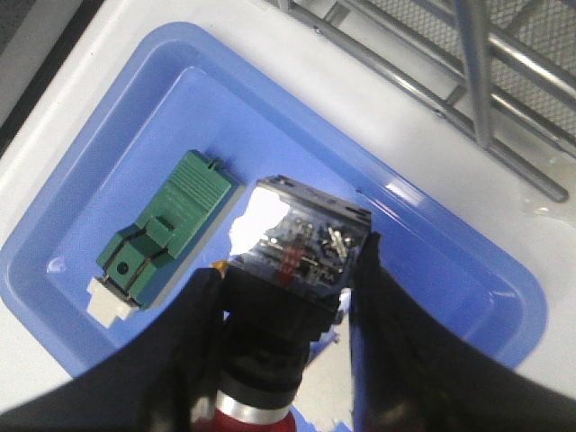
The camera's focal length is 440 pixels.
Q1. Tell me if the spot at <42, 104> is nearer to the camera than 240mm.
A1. No.

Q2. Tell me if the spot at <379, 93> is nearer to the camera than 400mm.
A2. Yes.

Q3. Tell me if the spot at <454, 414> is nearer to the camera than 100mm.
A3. Yes.

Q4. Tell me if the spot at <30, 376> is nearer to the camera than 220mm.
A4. No.

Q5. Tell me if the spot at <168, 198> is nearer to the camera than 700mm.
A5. Yes.

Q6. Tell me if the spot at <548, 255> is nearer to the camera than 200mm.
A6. No.

